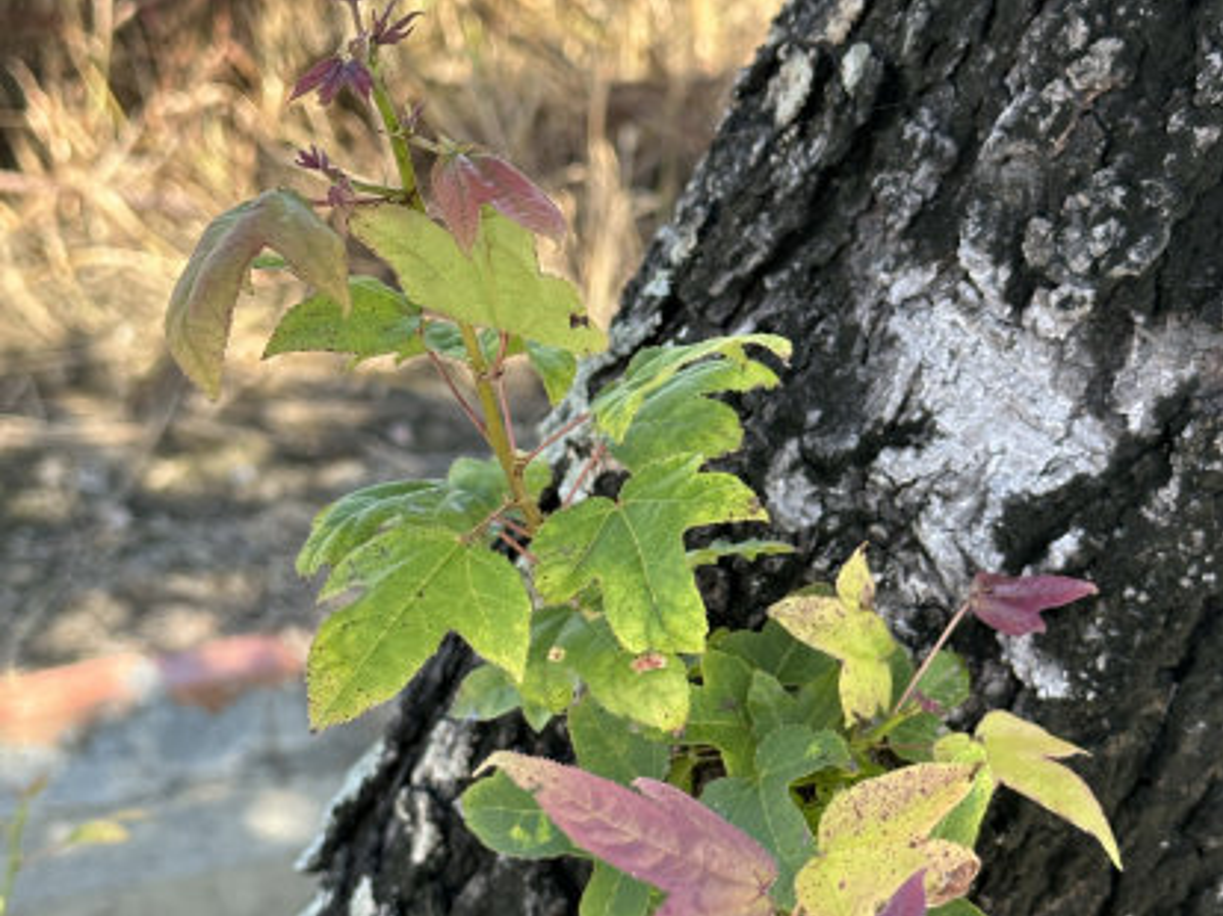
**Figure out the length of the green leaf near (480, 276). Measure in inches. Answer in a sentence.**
In the real world, the longest dimension of the green leaf near (480, 276) is about 2.3 in.

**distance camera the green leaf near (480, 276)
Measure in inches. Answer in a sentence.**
Relative to the camera, the green leaf near (480, 276) sits at a depth of 20.6 in.

